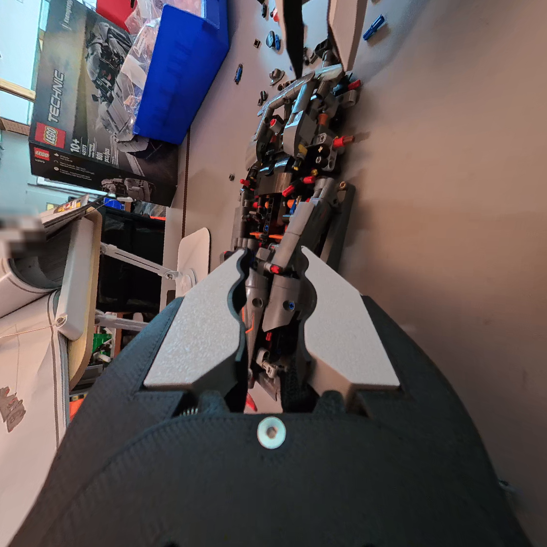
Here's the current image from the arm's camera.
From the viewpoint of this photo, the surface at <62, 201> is 496.0 cm away.
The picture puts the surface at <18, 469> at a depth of 19.2 cm.
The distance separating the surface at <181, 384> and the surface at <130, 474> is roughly 2.1 cm.
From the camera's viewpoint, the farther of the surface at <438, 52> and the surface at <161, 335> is the surface at <438, 52>.
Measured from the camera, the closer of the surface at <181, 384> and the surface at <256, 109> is the surface at <181, 384>.
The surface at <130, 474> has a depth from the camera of 4.3 cm.
